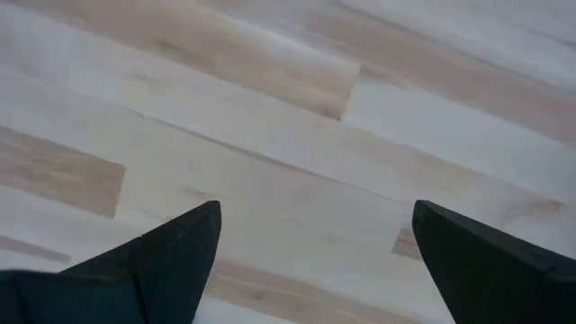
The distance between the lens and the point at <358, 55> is 21.8 centimeters.
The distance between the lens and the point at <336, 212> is 24.1 centimeters.
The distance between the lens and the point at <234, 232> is 24.2 centimeters.
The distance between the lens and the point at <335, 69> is 22.0 centimeters.
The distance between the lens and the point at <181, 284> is 7.7 centimeters.
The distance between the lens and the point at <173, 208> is 23.7 centimeters.
